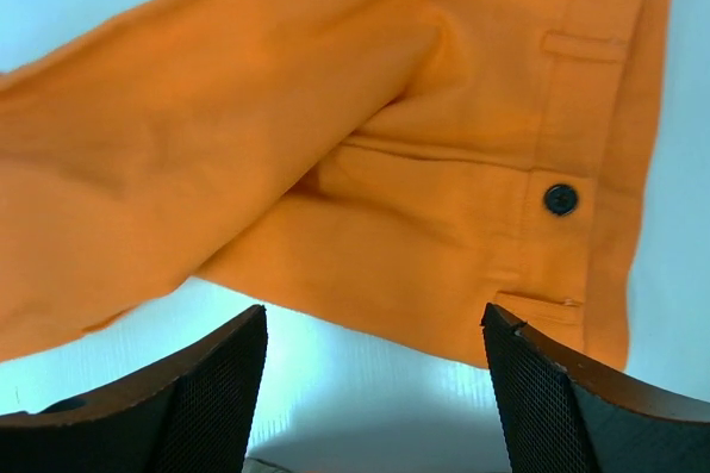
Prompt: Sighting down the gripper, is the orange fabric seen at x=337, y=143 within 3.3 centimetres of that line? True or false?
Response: false

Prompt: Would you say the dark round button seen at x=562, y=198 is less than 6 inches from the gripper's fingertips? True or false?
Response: false

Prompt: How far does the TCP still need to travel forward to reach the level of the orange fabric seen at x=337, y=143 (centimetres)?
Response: 18.8

